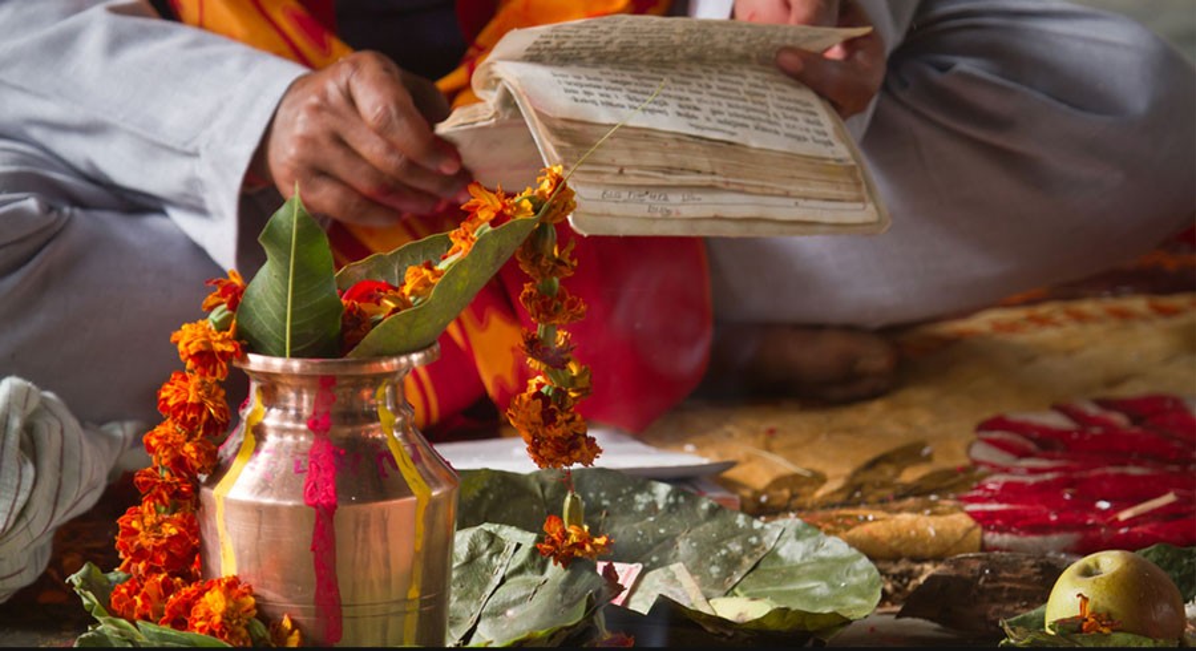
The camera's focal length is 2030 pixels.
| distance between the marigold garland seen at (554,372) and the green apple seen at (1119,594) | 31.2 cm. |
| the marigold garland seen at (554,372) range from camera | 100.0 cm. |
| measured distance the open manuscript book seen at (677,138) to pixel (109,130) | 48.7 cm. |
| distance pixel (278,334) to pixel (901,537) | 57.1 cm. |
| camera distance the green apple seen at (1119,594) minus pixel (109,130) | -49.5 cm. |
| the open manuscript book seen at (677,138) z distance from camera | 128.6 cm. |
